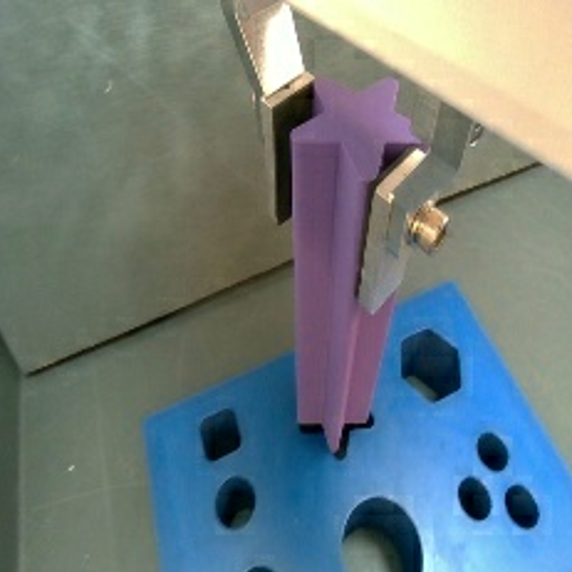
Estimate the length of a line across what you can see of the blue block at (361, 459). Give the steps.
Real span ~ 24.2 cm
Edge pixels: (149, 459), (558, 459)
Apparent span = 558 - 149 = 409 px
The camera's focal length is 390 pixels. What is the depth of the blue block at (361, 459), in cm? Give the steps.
Depth = focal length * real span / apparent span = 390 * 24.2 / 409 = 23.1 cm
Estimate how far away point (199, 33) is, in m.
0.304
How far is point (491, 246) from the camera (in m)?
0.377
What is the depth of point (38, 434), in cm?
28.6
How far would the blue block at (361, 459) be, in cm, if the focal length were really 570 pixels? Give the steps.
Depth = focal length * real span / apparent span = 570 * 24.2 / 409 = 33.7 cm
